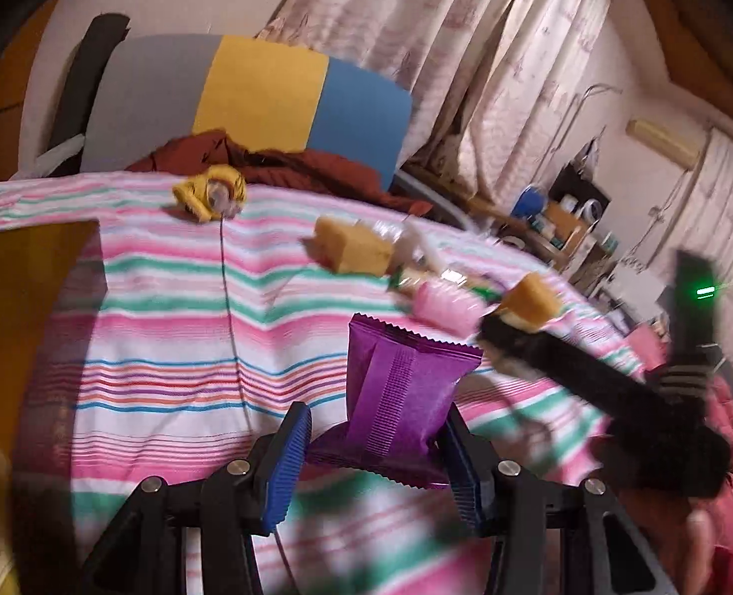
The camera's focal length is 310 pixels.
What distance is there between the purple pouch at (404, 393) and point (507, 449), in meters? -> 0.132
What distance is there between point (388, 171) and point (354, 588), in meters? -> 1.191
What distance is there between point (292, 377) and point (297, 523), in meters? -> 0.088
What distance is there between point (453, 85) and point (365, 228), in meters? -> 1.260
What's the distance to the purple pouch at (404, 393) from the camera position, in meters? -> 0.096
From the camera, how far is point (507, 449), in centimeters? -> 17.2
